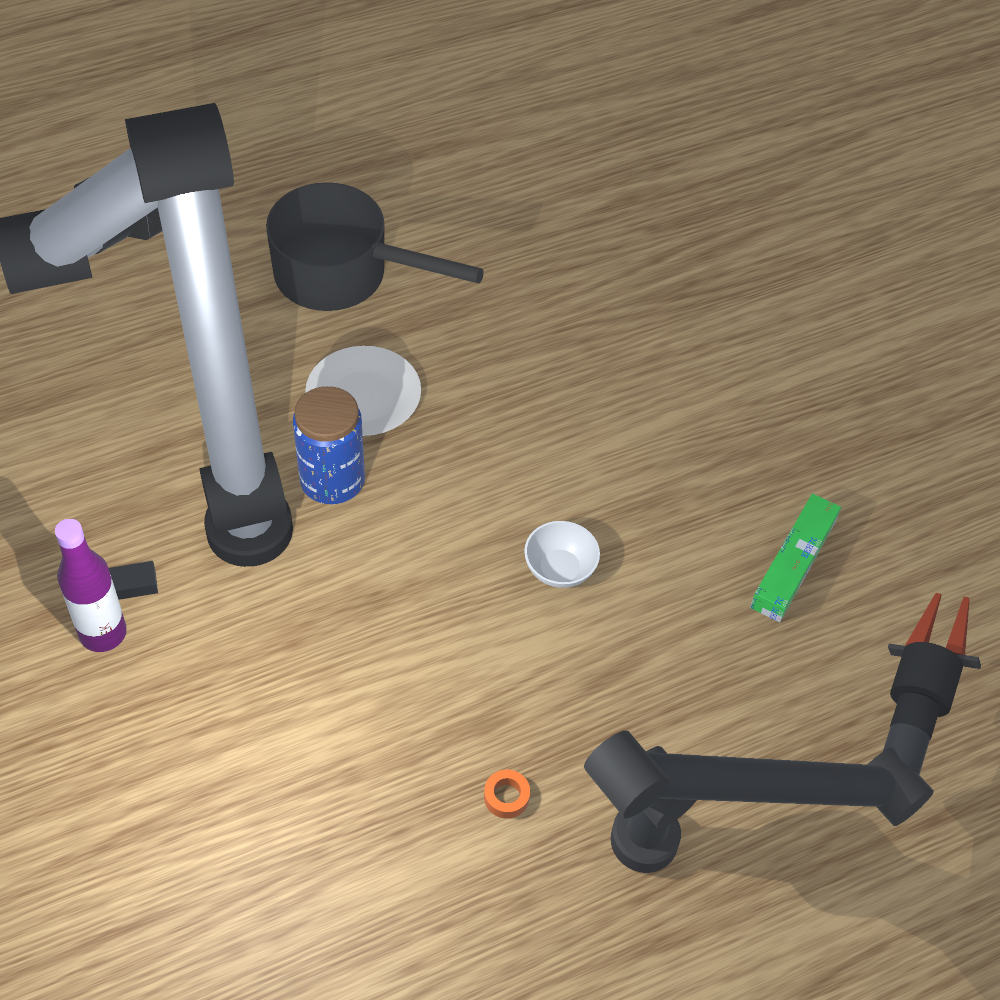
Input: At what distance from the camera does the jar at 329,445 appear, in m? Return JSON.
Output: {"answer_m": 2.00}
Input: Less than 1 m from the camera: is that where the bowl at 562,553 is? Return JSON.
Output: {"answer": false}
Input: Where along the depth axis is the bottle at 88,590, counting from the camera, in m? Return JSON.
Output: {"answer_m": 1.86}
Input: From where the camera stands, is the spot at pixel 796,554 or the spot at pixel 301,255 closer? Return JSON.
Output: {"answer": "spot at pixel 796,554"}
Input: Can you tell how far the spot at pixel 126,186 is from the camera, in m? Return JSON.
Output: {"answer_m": 1.64}
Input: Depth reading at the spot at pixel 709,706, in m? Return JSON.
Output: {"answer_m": 1.96}
